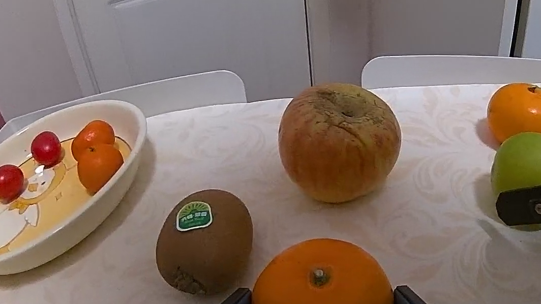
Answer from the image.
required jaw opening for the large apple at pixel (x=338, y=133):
6.7 centimetres
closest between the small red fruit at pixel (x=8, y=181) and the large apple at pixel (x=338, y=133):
the large apple
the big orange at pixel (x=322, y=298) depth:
12.7 centimetres
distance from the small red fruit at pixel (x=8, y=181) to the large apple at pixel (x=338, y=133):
27.2 centimetres
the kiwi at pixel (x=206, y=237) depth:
16.9 centimetres
